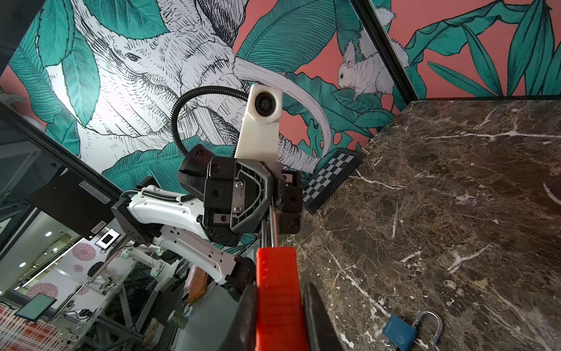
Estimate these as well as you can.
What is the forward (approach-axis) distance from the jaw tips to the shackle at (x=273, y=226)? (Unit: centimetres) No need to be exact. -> 4
